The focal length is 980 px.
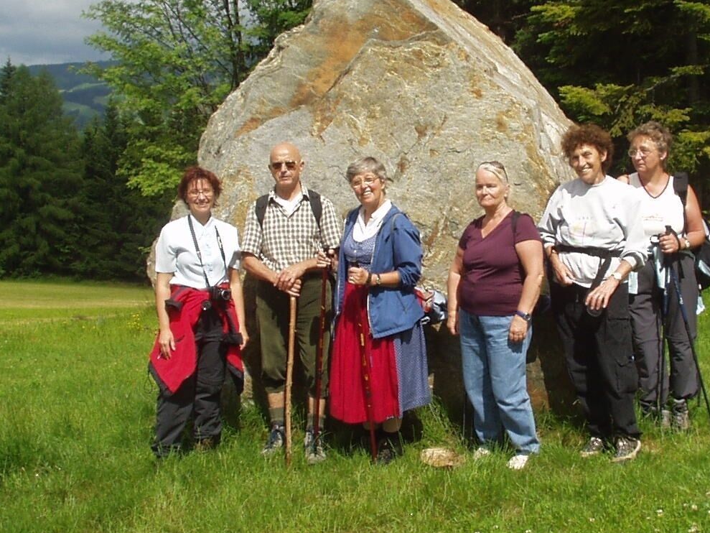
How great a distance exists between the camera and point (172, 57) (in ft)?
98.0

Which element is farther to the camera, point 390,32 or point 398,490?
point 390,32

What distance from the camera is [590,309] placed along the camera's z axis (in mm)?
6122

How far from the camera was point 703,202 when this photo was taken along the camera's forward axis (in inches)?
861

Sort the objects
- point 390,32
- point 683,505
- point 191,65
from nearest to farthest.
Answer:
point 683,505, point 390,32, point 191,65

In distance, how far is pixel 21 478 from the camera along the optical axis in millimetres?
6631

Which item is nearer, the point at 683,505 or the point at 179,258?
the point at 683,505

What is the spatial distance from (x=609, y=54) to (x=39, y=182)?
47.1 meters

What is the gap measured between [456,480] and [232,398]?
248 cm

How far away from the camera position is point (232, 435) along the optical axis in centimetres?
713

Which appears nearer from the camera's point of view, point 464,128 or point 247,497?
point 247,497

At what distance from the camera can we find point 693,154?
18.0 metres

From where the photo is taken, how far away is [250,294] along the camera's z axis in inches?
299

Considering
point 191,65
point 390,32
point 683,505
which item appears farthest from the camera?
point 191,65

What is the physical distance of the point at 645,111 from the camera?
61.4ft

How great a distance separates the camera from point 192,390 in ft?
22.0

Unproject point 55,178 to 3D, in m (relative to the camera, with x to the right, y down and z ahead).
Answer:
(-18.71, -5.52, 62.71)

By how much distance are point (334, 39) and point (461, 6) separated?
59.4 ft

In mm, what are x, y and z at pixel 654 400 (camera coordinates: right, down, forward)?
(2214, 992, 7098)

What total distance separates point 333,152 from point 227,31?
25.0m

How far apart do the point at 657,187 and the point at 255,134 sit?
10.3ft

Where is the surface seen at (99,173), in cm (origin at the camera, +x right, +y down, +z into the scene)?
(-1569, -573, 6140)

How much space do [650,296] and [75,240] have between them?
5715cm
